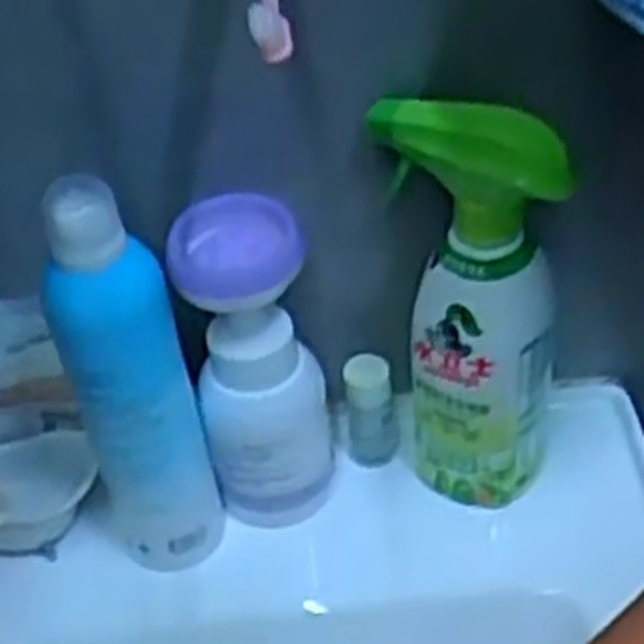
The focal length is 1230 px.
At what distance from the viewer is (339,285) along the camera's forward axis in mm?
705

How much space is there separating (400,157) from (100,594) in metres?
0.285

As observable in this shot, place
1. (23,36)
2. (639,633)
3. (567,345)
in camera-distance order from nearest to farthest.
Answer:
(639,633) < (23,36) < (567,345)

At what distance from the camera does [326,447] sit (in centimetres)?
66.1

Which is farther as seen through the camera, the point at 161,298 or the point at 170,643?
the point at 170,643

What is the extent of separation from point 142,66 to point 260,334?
14.6 cm

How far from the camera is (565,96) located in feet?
1.948

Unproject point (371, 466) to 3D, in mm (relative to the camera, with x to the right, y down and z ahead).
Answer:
(28, 82, 703)

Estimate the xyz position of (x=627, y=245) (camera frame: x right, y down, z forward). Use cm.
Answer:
(16.4, -4.1, 67.2)

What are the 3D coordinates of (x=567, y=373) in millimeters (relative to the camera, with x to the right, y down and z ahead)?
(146, 31, 742)

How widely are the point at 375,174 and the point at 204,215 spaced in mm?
87

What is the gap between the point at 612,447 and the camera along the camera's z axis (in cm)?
69.9

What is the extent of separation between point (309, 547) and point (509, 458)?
118 mm

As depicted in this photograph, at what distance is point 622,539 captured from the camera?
0.657 m

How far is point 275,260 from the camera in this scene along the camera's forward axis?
1.889 feet

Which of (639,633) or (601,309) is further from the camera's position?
(601,309)

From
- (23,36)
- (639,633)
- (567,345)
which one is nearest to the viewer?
(639,633)

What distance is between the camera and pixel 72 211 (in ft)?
1.721

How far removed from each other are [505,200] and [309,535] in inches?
8.68

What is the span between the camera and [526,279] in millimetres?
591

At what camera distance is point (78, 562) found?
671mm

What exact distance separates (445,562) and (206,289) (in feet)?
0.663

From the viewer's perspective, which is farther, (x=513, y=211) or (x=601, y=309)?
(x=601, y=309)
